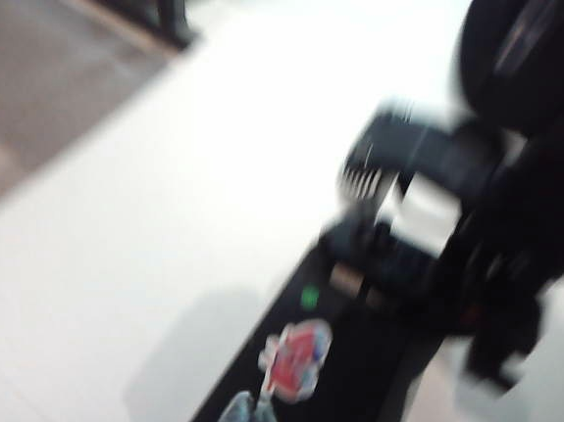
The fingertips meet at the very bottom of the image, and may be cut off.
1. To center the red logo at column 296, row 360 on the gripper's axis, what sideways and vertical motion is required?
Shift 0.9 cm right and 10.0 cm down.
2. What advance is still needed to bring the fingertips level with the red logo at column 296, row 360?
Looks like 11.7 cm.
